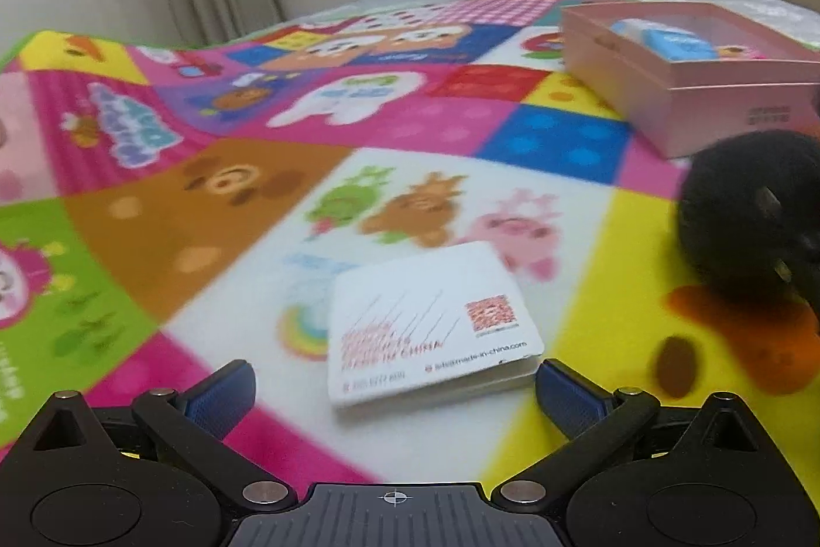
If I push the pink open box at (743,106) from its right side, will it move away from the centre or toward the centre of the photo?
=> Toward the centre.
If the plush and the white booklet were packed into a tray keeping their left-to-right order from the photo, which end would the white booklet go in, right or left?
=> Left.
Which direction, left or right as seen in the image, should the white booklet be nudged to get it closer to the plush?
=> Right.
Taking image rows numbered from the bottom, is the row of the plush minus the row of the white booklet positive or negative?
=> Positive.
